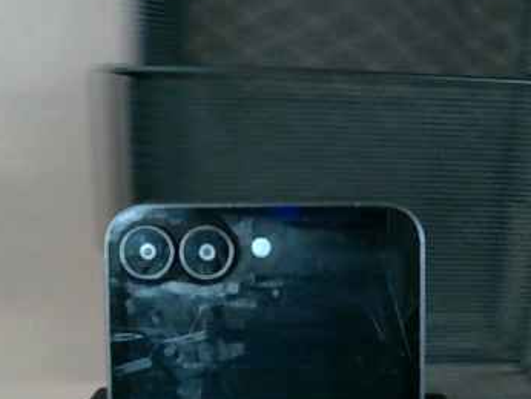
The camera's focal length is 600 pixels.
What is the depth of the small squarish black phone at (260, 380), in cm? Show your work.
Real span ≈ 7.7 cm
Endpoints: (109, 380), (421, 380)
Span in pixels = 421 − 109 = 312 px
Depth = focal length × real span / span in pixels = 600 × 7.7 / 312 = 14.8 cm
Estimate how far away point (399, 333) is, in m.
0.146
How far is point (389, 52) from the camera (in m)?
0.405
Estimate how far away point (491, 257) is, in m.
0.438
